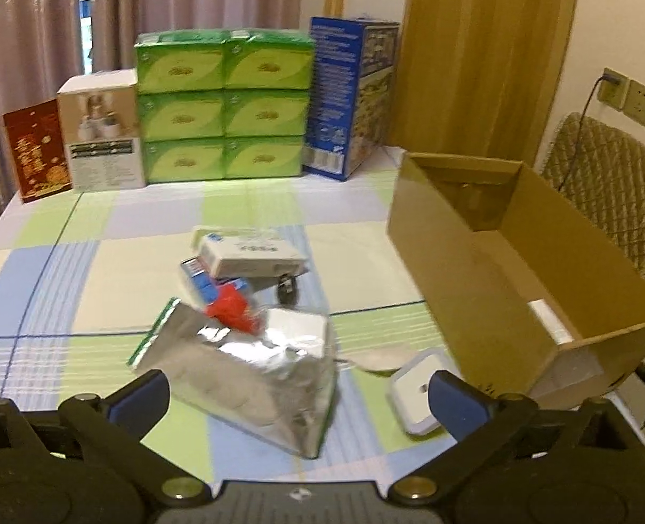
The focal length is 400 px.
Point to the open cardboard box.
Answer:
(516, 280)

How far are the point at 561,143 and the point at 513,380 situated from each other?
0.807 m

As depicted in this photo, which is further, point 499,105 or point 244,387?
point 499,105

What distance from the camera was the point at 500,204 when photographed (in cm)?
58.6

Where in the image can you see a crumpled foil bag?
[249, 381]

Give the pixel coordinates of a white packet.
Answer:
(297, 336)

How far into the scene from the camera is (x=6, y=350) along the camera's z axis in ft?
1.073

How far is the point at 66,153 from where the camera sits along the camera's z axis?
1.728 ft

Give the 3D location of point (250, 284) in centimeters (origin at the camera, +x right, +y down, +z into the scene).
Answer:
(-8.1, 2.5, 44.8)

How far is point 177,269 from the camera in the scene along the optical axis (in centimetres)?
47.0

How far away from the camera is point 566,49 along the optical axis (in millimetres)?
793

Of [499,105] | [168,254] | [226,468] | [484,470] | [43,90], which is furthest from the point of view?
[43,90]

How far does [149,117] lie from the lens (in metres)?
0.541

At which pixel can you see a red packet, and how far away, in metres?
(231, 312), 0.375 metres

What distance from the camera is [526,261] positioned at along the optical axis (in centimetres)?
55.9

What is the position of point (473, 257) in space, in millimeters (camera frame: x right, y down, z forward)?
(142, -5, 360)

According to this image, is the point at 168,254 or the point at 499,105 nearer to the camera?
the point at 168,254

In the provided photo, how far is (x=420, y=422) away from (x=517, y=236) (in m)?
0.387

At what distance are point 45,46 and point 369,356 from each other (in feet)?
4.834

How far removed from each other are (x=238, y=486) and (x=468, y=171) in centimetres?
54.8

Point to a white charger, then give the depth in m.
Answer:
(414, 392), 0.332 m

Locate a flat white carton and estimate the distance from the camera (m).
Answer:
(249,256), 0.422 m

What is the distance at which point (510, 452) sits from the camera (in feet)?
0.239
